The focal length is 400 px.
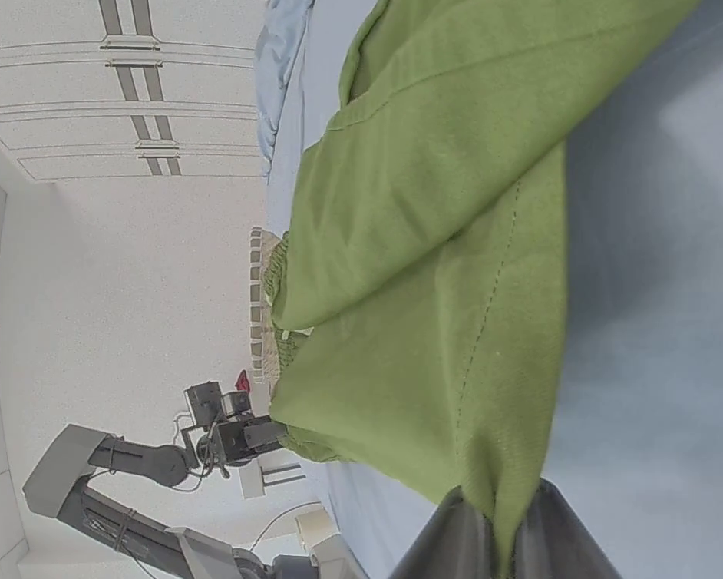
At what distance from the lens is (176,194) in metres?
2.665

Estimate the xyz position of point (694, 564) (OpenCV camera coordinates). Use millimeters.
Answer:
(81, 76, 67)

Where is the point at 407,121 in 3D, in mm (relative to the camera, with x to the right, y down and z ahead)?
(12, -52, 119)

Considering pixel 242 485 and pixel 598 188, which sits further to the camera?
pixel 242 485

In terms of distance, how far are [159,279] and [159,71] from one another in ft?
6.179

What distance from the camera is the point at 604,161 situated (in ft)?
0.309

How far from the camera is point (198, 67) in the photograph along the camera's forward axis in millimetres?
1558

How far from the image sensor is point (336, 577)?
51.7cm

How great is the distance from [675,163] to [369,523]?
1.375 ft

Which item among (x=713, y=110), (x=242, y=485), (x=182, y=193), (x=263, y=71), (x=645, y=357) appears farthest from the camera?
(x=242, y=485)

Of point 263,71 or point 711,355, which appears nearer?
point 711,355

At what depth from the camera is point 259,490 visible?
3.268 metres

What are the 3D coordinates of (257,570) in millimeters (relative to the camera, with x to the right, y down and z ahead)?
(-173, 395, 520)

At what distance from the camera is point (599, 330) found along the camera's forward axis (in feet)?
0.330

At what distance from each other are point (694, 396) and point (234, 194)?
294.7 centimetres

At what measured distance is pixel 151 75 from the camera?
5.124 feet

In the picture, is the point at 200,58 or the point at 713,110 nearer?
the point at 713,110

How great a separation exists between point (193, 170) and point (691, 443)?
275.0cm

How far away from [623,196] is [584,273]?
2.7 cm

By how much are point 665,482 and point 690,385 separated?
0.098 feet

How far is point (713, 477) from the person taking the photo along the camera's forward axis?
65mm

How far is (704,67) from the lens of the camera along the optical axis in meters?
0.061

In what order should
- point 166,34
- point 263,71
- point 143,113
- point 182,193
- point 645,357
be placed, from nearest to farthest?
point 645,357 < point 263,71 < point 166,34 < point 143,113 < point 182,193
